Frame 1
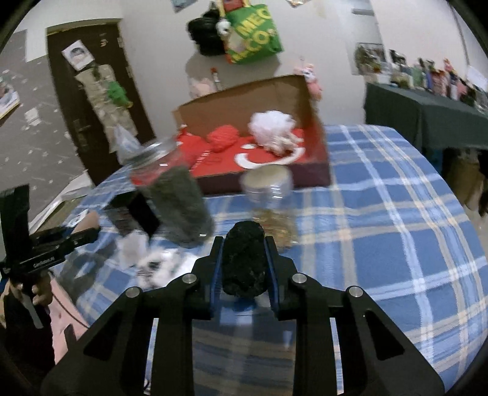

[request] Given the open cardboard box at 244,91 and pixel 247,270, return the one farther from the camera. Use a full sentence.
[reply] In this photo, of the open cardboard box at 244,91 and pixel 247,270, the more distant one is the open cardboard box at 244,91.
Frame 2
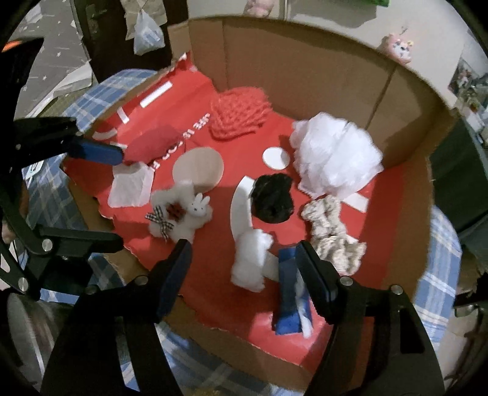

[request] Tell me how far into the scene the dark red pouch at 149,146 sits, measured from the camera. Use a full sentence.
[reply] The dark red pouch at 149,146 appears at a camera distance of 19.4 centimetres.
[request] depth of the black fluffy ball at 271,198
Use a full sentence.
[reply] The range from the camera to the black fluffy ball at 271,198 is 15.5 centimetres.
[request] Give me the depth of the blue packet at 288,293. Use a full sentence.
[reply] In this image, the depth of the blue packet at 288,293 is roughly 13.0 centimetres.
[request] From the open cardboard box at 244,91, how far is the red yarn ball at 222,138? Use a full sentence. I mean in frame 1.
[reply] Between the open cardboard box at 244,91 and the red yarn ball at 222,138, the distance is 13.6 centimetres.
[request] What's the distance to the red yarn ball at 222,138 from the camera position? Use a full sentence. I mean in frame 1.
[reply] The red yarn ball at 222,138 has a depth from the camera of 42.1 centimetres.
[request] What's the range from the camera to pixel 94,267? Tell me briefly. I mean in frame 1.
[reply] Looking through the camera, pixel 94,267 is about 22.2 centimetres away.
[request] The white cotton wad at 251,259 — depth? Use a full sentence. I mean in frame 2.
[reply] From where the picture was taken, the white cotton wad at 251,259 is about 14.0 centimetres away.
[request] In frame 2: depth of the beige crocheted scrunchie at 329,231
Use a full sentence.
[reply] The beige crocheted scrunchie at 329,231 lies at roughly 14.9 centimetres from the camera.
